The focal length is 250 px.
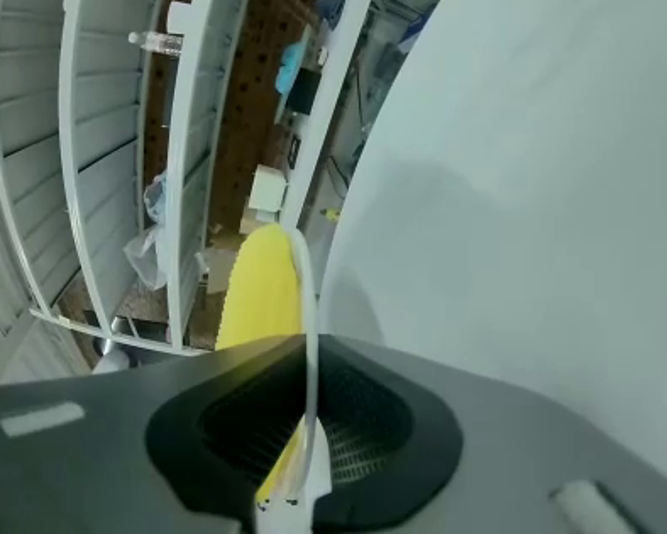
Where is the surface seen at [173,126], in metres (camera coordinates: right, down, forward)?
(-0.468, -0.393, 0.588)

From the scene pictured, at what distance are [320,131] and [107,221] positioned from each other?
1.092m

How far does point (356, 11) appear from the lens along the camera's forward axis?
47.8 cm

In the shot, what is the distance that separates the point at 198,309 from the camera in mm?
1948

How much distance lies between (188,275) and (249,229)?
524 millimetres

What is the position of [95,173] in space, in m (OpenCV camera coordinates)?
(-0.973, -0.334, 0.752)

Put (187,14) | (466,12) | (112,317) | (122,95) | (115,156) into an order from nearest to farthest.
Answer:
(466,12) < (187,14) < (122,95) < (115,156) < (112,317)

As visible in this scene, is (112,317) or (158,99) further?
(112,317)

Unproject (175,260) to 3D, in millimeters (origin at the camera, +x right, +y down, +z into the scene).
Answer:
(-616, -7, 906)

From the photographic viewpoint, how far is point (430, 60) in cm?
12.0

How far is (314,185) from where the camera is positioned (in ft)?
4.628

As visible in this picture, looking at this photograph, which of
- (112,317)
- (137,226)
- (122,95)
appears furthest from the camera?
(137,226)

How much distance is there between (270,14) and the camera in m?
0.805

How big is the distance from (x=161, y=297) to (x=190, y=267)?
96.3cm

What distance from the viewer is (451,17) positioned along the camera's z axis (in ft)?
0.325

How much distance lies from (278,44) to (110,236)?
1.278m

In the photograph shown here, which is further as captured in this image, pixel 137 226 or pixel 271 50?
pixel 137 226

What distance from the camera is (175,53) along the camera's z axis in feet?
1.671

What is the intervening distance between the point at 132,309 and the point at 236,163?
5.408 feet

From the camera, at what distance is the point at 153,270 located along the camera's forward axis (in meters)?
1.036

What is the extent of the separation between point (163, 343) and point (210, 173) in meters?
1.016

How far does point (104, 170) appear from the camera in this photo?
80.9cm

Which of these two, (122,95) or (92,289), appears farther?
(92,289)
